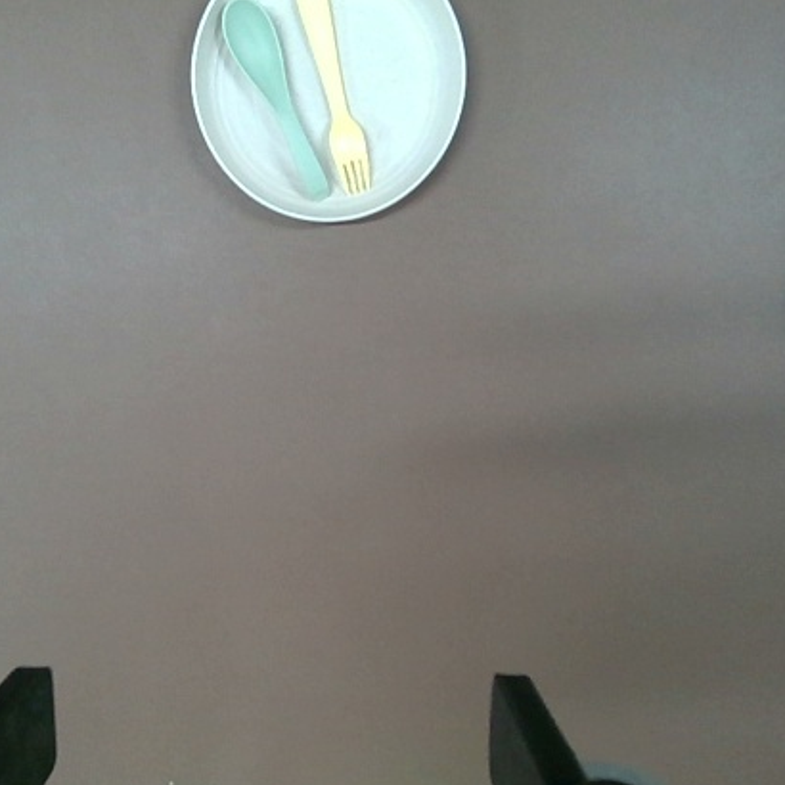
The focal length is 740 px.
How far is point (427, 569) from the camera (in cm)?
63.1
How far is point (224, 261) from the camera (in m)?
0.58
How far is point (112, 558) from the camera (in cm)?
63.2
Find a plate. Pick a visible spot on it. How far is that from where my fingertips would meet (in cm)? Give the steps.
Where the fingertips would meet: at (273, 715), depth: about 16.4 cm
Plate: at (414, 69), depth: about 55.2 cm
Forward = object depth - fingertip depth = 55.2 - 16.4 = 38.8 cm
Right of the fingertips: about 8.1 cm
Down from the fingertips: about -33.5 cm
Distance = sqrt(forward^2 + right^2 + down^2) = sqrt(38.8^2 + 8.1^2 + (-33.5)^2) = 51.9 cm
